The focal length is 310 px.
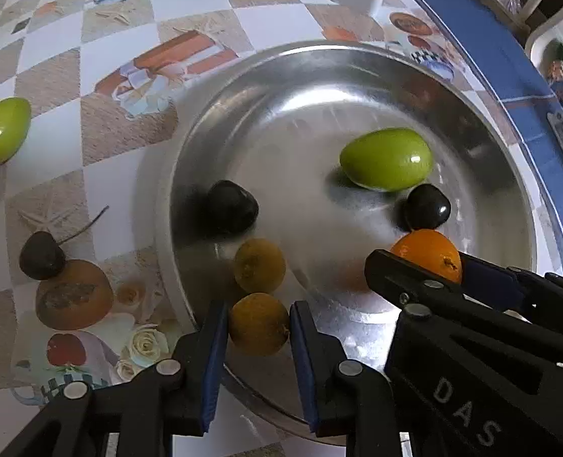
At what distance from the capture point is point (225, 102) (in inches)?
6.17

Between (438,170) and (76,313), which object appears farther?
(438,170)

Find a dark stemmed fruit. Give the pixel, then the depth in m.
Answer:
(42,258), 0.127 m

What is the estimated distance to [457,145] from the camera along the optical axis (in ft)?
0.65

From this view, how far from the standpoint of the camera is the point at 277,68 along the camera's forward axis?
6.64 inches

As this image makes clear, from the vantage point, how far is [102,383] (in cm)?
13.1

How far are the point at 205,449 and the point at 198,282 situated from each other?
0.09 meters

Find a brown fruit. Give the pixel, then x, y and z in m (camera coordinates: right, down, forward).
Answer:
[260,266], at (-0.010, 0.017, 0.141)

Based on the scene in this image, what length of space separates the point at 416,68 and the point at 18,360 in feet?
1.06

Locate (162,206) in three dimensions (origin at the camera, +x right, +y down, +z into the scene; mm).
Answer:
(-53, -10, 130)

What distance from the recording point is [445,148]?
0.20 m

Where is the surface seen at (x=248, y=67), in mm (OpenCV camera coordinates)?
(-17, -92, 159)

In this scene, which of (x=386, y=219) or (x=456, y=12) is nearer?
(x=386, y=219)

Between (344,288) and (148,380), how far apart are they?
0.397 feet

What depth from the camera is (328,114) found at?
193 millimetres

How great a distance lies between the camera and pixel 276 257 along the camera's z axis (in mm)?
145

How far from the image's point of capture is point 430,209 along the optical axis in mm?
164

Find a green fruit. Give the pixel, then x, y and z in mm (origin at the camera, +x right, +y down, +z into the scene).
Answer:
[386,158], at (56, -37, 156)

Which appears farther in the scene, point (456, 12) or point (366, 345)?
point (456, 12)

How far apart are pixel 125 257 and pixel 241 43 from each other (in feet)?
0.57

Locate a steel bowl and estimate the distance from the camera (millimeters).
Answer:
(492,135), 179 millimeters
